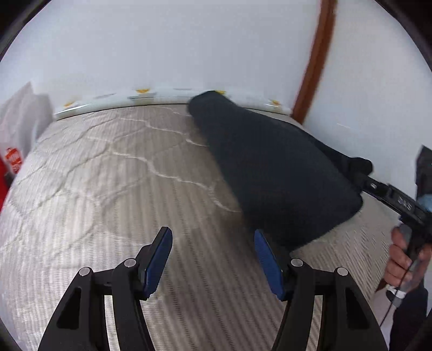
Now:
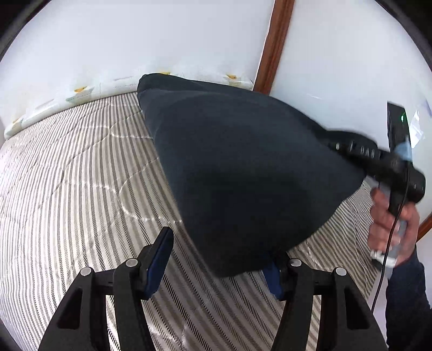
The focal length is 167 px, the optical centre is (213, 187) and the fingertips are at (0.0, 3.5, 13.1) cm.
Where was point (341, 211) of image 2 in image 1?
[356, 235]
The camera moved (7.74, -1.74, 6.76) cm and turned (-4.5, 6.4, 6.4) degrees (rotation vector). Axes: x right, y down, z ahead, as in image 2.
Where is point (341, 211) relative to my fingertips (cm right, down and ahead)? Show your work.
Same point in image 1: (356, 235)
Lens distortion: too large to triangulate
Depth ≈ 20.4 cm
Right of the camera ≈ 20.3 cm
Down from the camera ≈ 3.8 cm
From the fingertips = (right, down, depth) - fingertips = (20.3, 3.8, 20.4) - (0.0, 3.5, 13.1) = (20.3, 0.3, 7.3) cm
Between the fingers? no
